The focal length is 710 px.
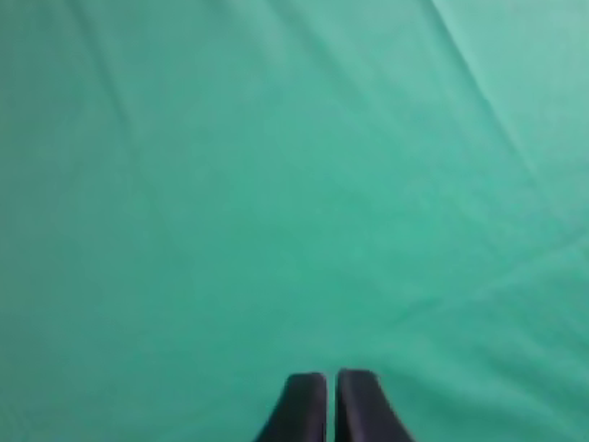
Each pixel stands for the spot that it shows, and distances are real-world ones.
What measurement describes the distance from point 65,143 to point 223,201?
101mm

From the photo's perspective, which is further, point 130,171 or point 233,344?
point 130,171

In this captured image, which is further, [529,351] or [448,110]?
[448,110]

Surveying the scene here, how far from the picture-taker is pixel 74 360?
39.6 cm

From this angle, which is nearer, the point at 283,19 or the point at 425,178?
the point at 425,178

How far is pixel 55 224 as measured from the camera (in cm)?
42.1

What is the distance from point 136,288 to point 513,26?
30.6 centimetres

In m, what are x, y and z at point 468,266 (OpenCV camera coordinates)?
(0.106, 0.028, 0.429)

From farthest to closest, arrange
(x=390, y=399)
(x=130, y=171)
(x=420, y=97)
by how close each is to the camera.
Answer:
(x=420, y=97)
(x=130, y=171)
(x=390, y=399)

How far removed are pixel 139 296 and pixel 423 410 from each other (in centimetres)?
17.5

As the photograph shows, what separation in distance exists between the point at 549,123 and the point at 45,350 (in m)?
0.34

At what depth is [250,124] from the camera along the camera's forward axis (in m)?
0.45

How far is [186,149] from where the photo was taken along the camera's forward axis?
17.40 inches

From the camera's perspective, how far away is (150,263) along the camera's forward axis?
1.368ft

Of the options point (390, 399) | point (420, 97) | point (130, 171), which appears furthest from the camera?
point (420, 97)

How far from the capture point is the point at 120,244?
0.42 meters

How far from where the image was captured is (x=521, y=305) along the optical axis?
423 millimetres

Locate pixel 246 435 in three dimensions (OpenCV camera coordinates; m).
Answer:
(-0.026, 0.118, 0.389)

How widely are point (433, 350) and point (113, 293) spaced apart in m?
0.19

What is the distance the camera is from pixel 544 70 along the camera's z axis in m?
0.48

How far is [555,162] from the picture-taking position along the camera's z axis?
456 millimetres

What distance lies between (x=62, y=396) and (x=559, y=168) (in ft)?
1.08

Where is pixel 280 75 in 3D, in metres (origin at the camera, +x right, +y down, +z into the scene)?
(-0.009, -0.094, 0.463)
